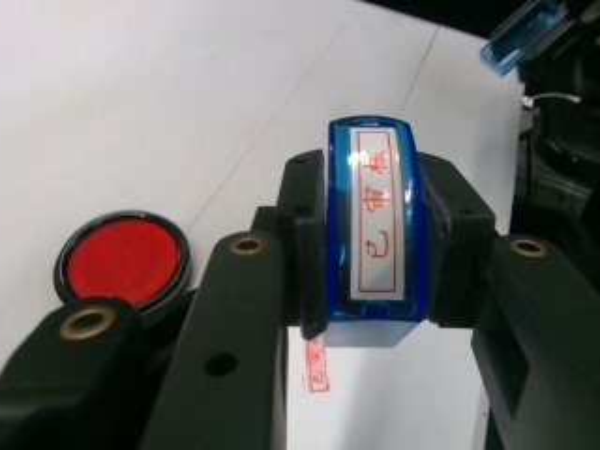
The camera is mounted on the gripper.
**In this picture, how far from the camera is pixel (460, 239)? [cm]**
Around 8.0 centimeters.

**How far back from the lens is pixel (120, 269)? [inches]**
Around 9.0 inches.

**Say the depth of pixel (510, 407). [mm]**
Around 67 millimeters.

